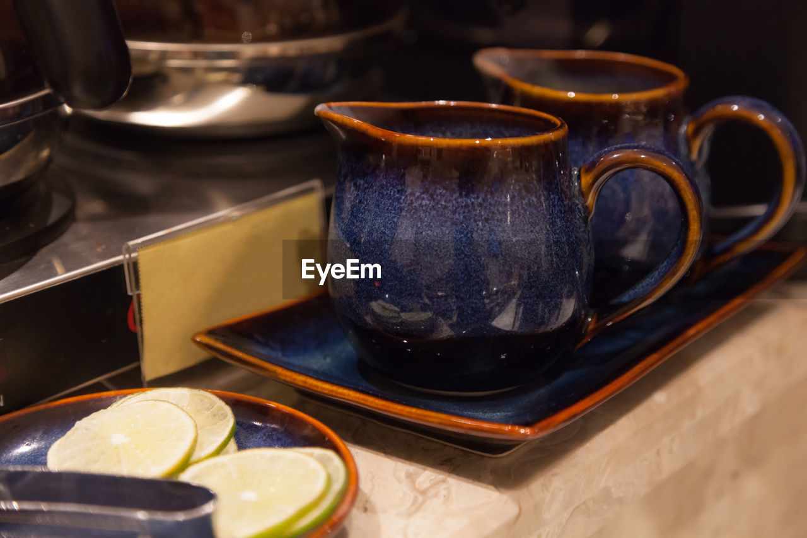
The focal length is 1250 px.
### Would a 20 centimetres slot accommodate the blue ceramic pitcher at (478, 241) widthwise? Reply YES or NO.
YES

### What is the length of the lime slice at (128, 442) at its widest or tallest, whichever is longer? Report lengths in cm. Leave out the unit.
4.3

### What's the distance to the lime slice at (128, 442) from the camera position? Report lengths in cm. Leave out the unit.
36.4

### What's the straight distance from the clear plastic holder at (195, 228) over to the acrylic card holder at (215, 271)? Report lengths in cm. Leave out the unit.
1.7

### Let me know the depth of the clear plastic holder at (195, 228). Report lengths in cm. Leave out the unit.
43.8

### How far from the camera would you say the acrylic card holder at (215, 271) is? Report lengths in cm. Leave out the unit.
44.3

